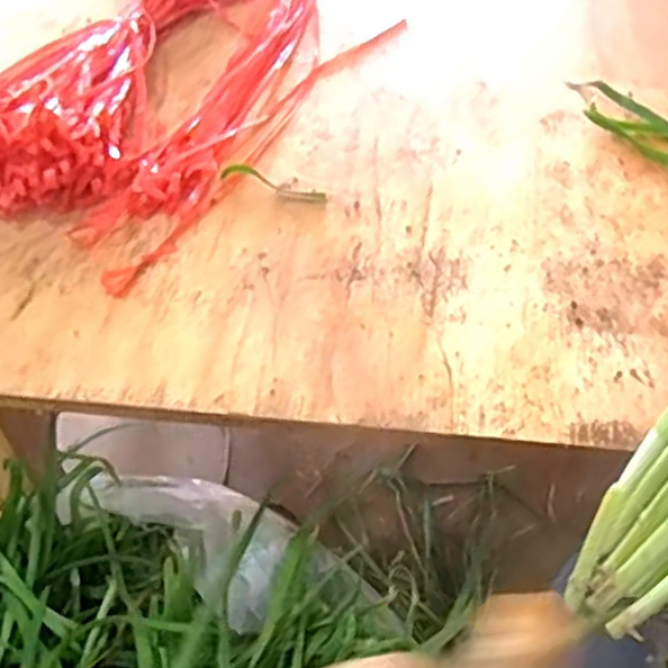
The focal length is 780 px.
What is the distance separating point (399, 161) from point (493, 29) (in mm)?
175

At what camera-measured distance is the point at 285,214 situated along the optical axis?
1.570ft

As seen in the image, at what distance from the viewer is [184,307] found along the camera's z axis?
433mm

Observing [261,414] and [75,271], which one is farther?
[75,271]

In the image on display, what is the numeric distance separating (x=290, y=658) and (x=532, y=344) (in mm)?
215

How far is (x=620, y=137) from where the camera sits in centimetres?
50.9

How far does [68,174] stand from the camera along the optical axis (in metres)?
0.472

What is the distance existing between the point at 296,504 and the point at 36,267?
50.4 cm

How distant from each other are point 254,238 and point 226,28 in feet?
0.771

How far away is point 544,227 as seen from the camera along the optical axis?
46.0 centimetres

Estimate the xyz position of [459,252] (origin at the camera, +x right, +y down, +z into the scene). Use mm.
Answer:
(73, -46, 452)

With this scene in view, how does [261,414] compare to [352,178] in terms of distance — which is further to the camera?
[352,178]

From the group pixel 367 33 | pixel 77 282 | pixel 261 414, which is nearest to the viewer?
pixel 261 414

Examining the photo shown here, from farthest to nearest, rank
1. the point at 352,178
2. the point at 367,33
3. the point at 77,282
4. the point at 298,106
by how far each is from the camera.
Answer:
1. the point at 367,33
2. the point at 298,106
3. the point at 352,178
4. the point at 77,282

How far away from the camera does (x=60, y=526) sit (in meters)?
0.491

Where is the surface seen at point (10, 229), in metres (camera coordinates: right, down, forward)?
(-0.194, -0.061, 0.485)

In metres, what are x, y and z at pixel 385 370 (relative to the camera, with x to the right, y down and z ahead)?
(0.027, 0.019, 0.397)

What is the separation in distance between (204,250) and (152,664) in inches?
9.33

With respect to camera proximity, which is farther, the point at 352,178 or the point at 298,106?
the point at 298,106

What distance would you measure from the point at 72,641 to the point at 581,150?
43.2cm

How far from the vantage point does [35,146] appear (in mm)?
470

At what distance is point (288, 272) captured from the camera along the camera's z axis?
1.462 feet

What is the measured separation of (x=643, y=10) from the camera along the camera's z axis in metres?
0.614
